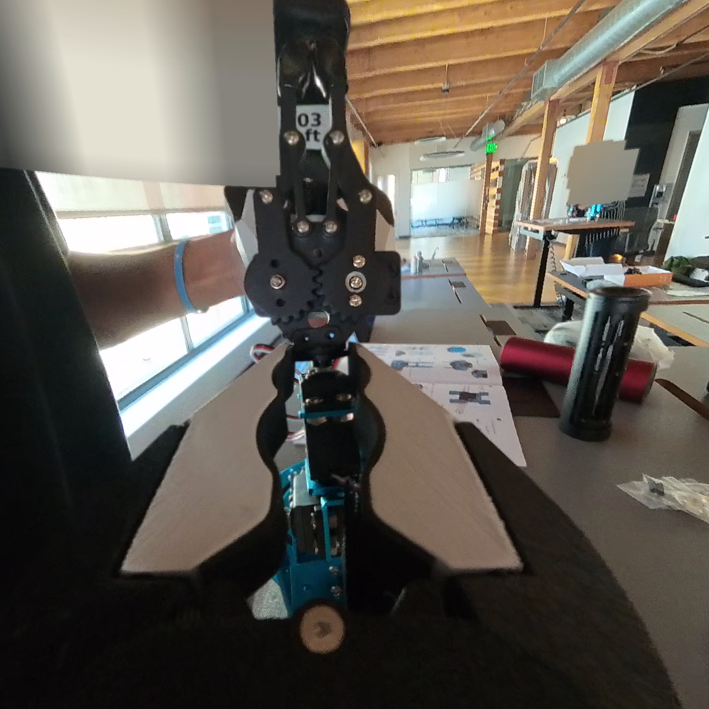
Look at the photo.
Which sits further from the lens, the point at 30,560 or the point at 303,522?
point at 30,560
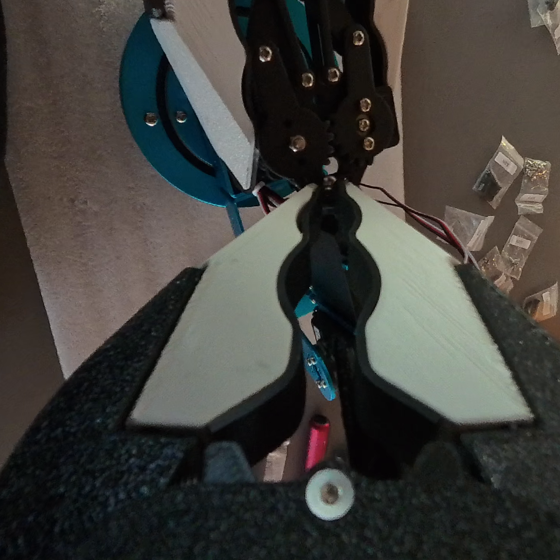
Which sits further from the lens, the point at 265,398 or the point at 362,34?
point at 362,34
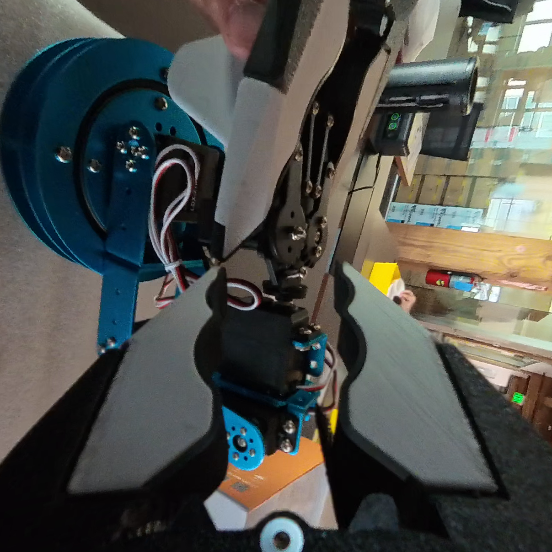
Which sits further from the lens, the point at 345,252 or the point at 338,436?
point at 345,252
